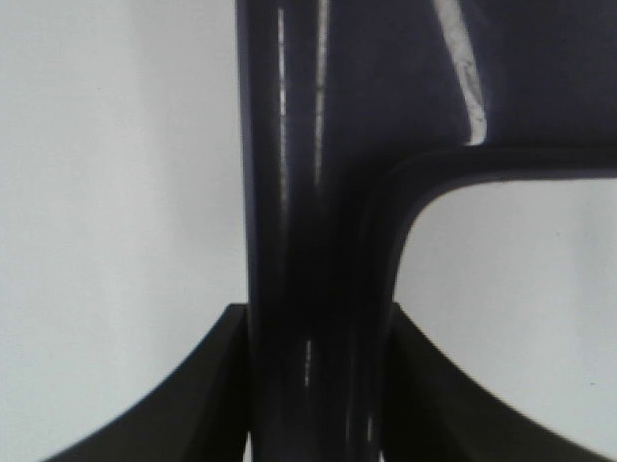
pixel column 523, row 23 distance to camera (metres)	0.171
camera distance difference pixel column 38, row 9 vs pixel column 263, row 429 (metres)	0.056
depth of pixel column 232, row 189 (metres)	0.211
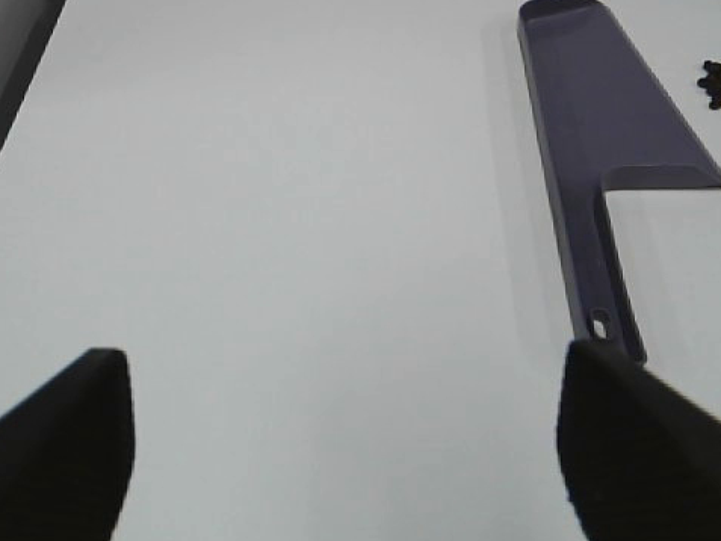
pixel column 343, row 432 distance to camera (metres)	0.389
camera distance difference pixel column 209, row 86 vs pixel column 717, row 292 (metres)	0.123
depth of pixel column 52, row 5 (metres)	0.742
